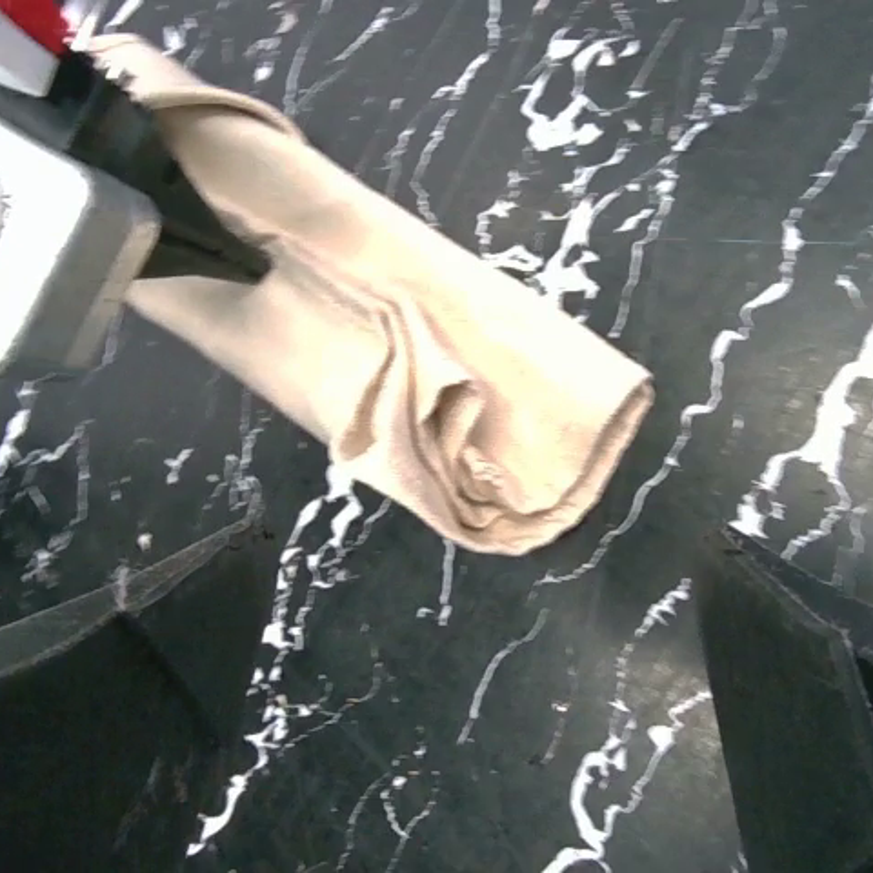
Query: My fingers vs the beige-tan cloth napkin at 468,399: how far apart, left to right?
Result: Roughly 0.6 centimetres to the left.
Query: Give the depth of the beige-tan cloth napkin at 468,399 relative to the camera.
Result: Depth: 23.1 centimetres.
